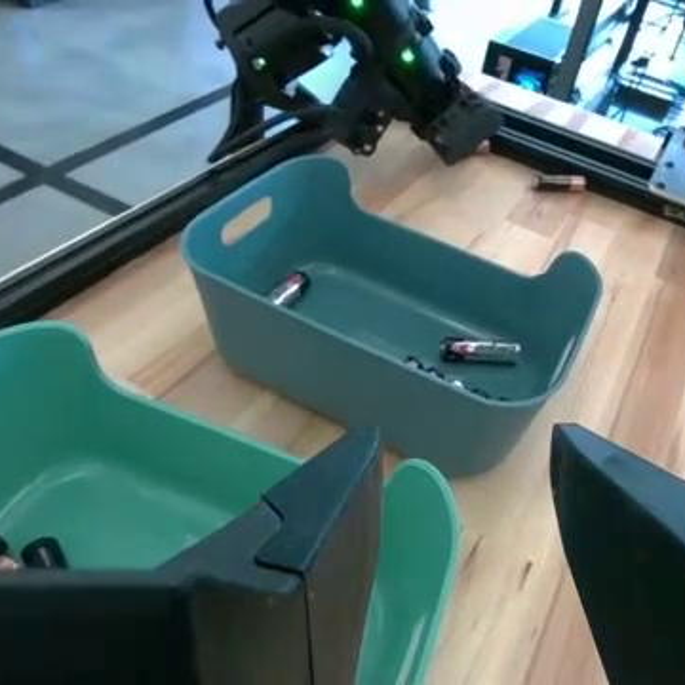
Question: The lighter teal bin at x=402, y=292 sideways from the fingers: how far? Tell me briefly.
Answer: Roughly 2.0 cm left for the lighter teal bin at x=402, y=292.

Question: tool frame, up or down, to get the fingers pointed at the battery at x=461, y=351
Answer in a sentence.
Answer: To aim directly at the battery at x=461, y=351, the end effector must shift, in its own frame, down.

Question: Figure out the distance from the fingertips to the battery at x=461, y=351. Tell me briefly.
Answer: Roughly 27.2 cm.

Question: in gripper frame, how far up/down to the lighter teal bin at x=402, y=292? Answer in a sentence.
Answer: In the end effector's frame, the vertical correction needed to align with the lighter teal bin at x=402, y=292 is 5.1 cm down.

